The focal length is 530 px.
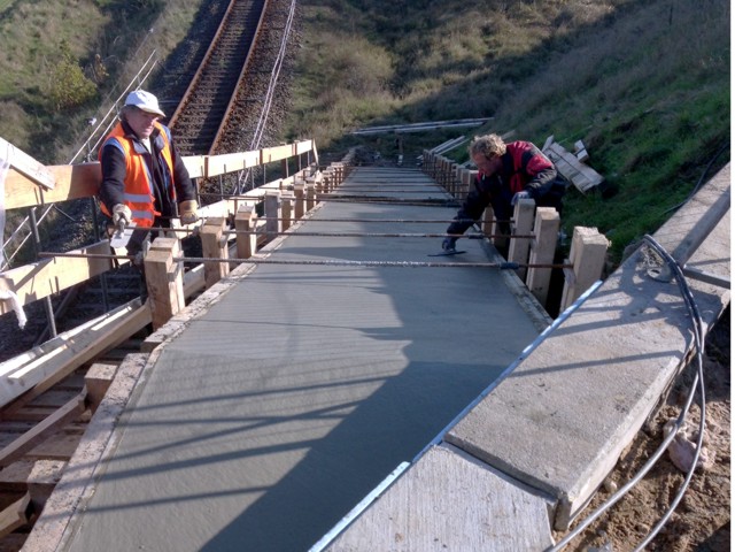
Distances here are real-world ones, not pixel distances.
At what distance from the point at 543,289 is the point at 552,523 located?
8.56ft

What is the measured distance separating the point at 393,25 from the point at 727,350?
30.1 metres

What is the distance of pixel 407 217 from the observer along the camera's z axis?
26.6 feet

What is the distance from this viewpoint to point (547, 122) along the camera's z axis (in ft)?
40.9

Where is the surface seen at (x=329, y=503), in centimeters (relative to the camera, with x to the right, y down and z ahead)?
(-15, 87, 204)

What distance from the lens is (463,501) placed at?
160cm

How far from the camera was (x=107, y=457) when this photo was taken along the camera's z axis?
2268 millimetres

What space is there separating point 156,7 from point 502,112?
2086 cm

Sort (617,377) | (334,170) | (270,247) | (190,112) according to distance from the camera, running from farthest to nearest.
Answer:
(190,112) → (334,170) → (270,247) → (617,377)

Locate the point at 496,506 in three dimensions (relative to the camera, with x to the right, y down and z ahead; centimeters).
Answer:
(38, 68, 159)

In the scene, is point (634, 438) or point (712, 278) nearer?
point (634, 438)

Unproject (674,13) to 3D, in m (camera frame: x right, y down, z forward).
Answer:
(8.73, -7.46, 15.20)

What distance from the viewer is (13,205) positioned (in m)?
3.39

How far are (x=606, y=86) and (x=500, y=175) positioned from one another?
780 cm

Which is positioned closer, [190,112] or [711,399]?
[711,399]

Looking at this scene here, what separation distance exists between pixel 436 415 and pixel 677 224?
200 cm

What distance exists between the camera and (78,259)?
12.8 feet

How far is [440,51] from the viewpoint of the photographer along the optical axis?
2628 cm

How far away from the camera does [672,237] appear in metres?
3.15

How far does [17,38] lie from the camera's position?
2536cm

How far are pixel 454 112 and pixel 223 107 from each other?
8.85m

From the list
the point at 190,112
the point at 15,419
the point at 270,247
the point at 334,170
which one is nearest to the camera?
the point at 15,419

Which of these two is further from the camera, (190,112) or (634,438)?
(190,112)
